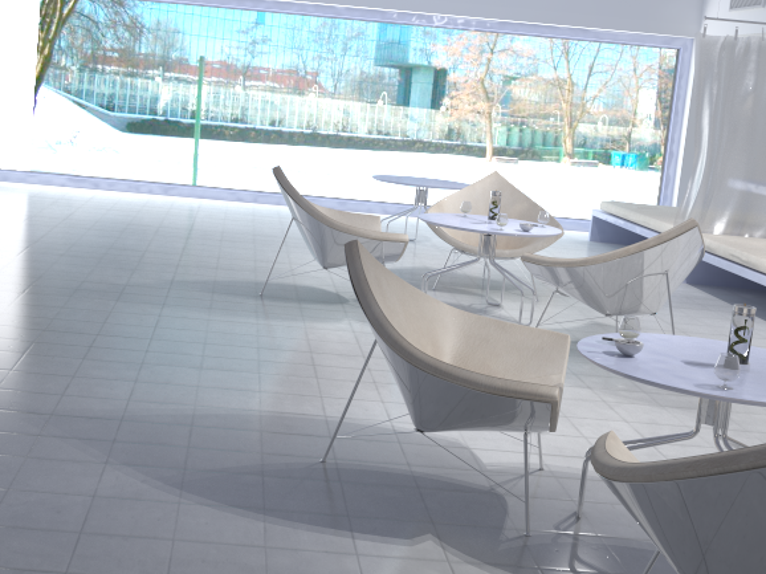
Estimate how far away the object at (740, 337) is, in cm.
344.3
